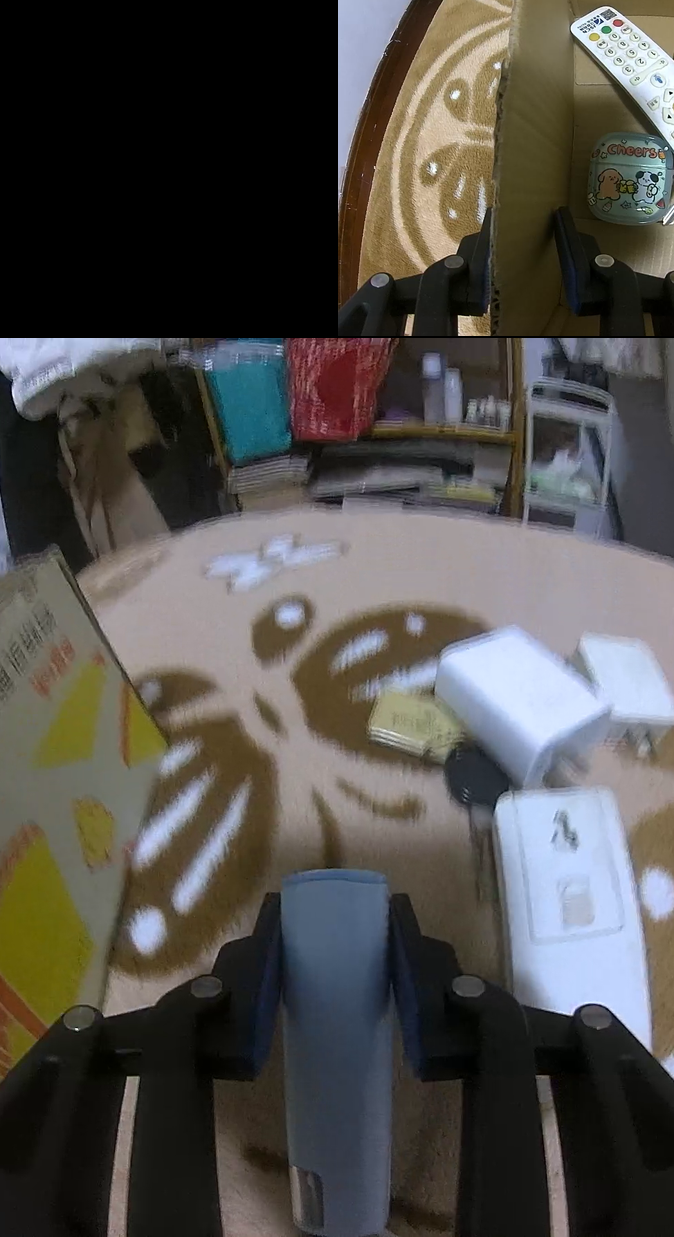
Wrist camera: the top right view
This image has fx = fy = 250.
Input: Along the viewing direction, how far away is the tan patterned rug seen at (433, 113), in cm? Say it as you would aloud.
Output: Twenty-five centimetres
Input: Of the spot at (657, 165) and the spot at (475, 294), which lies nearer to the camera?
Output: The spot at (475, 294)
Input: The spot at (420, 122) — depth, in cm? Say it as you would aloud.
Output: Twenty-five centimetres
Input: Which is further off, the spot at (446, 62) or the spot at (635, 282)?
Output: The spot at (446, 62)
Input: Given 220 centimetres, is the spot at (365, 151) nearer the camera than that? Reply YES or NO.
Output: YES
Input: So how far is the tan patterned rug seen at (433, 113) from the spot at (635, 282), in cm? Say it as you would aloud.
Output: Twenty-four centimetres
Input: Compute the depth of the spot at (458, 101) in camera coordinates. (Unit: cm) Say it as you would aloud.
Output: Twenty-four centimetres
